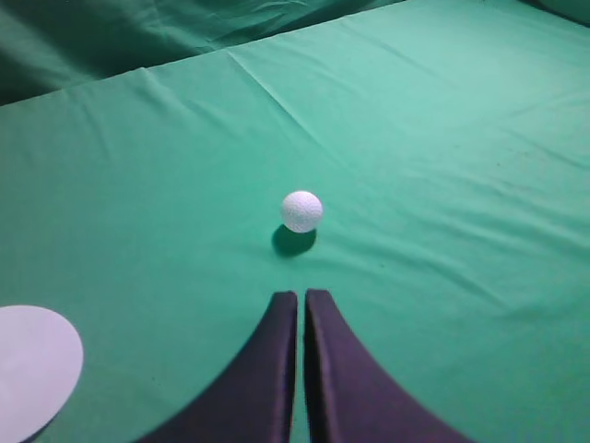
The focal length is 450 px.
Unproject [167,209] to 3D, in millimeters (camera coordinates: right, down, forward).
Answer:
(-132, 3, 469)

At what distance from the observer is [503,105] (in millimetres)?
604

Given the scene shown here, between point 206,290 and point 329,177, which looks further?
point 329,177

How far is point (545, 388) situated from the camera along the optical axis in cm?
33.4

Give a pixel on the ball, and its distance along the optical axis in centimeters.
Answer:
[302,210], 41.2 centimeters

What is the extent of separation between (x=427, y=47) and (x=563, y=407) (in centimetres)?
56.9

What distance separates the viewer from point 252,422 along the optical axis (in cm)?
6.4

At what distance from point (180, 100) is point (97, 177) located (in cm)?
17.3

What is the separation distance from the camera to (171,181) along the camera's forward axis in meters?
0.500

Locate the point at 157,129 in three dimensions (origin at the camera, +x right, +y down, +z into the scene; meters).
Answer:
(-0.173, -0.096, 0.571)

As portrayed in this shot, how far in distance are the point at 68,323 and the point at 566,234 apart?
1.490 feet

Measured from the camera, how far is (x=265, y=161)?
0.525 metres

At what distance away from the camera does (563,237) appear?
0.437m

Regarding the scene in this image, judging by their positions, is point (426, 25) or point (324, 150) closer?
point (324, 150)

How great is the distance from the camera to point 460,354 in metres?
0.352

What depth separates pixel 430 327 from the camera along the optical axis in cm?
36.9

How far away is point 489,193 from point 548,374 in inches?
7.82

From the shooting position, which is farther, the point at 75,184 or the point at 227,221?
the point at 75,184

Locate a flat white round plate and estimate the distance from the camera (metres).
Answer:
(32, 369), 0.340 metres
